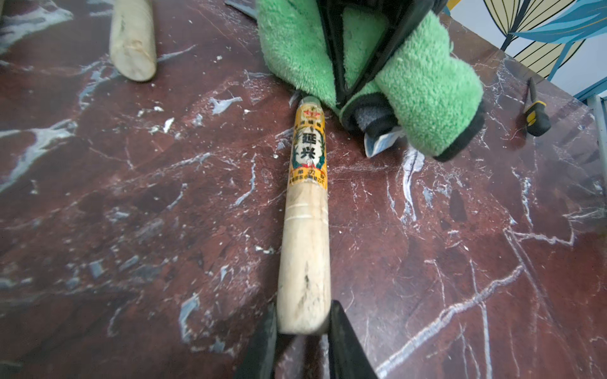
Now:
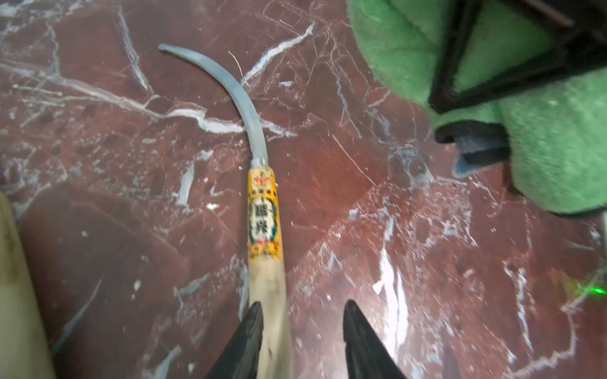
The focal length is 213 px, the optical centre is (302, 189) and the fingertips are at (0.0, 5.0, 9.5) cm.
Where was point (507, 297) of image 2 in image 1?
[513, 187]
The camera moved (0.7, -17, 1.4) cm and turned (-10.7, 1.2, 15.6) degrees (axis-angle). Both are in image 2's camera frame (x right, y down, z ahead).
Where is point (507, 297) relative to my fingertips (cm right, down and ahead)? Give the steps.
Same point in image 1: (513, 187)
Lens distortion: small
Without the rotation = (513, 187) rotated by (10.7, -1.2, -15.6) degrees = (500, 89)
Disparity in y = 89 − 297 = -208 px
Pixels from centre = 89 − 189 = -100 px
Depth = (focal length × move down − pixels from centre × move ahead) ÷ disparity = (213 × (-17) − (-100) × 1.4) ÷ (-208) = (-3621 − (-140)) ÷ (-208) = -3481 ÷ (-208) = 16.7 cm
Right of the camera ≈ 16.1 cm
Down from the camera ≈ 8.0 cm
Offset = (right, down, depth) − fingertips = (16.1, 8.0, 16.7) − (0.0, 5.0, 9.5) = (16.1, 3.0, 7.2) cm
If I closed now, would that point be between the fingertips? no
